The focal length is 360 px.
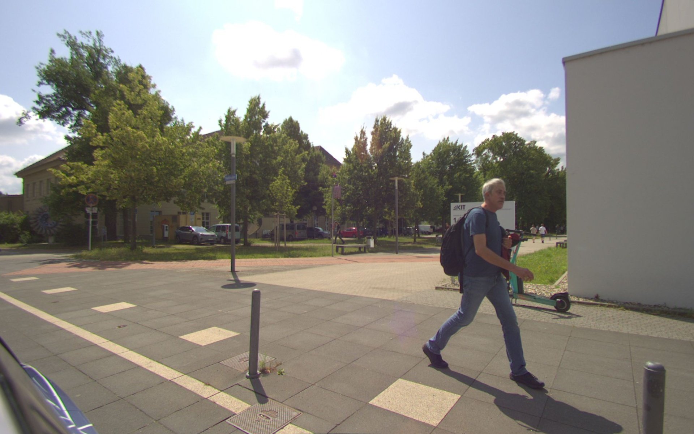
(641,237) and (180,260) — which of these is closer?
(641,237)

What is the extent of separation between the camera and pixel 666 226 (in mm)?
5915

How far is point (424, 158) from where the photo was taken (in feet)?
127

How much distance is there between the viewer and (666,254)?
232 inches

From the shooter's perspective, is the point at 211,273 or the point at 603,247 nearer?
the point at 603,247

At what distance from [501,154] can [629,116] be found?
63.2m

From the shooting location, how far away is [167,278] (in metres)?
9.71

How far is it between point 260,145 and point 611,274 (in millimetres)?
19424

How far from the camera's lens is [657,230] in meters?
5.98

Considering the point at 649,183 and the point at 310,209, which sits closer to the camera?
the point at 649,183

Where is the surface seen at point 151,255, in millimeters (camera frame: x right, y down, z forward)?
(-8852, 1810, 16786)

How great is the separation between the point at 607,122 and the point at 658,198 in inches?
59.0

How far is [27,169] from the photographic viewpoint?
41.4 metres

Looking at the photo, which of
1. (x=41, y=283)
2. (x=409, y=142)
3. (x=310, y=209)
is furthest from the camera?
(x=310, y=209)

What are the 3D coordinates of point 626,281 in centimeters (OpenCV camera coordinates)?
(489, 110, 619)

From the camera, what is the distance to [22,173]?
1634 inches

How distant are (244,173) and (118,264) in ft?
30.4

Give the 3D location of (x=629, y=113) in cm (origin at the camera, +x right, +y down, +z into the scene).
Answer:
(496, -172, 621)

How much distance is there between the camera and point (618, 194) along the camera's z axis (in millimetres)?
6302

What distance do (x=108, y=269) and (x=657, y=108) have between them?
47.8ft

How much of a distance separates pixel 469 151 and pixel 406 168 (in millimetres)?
14800

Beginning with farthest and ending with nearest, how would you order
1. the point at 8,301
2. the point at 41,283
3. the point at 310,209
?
the point at 310,209 > the point at 41,283 > the point at 8,301

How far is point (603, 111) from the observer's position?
21.1 feet
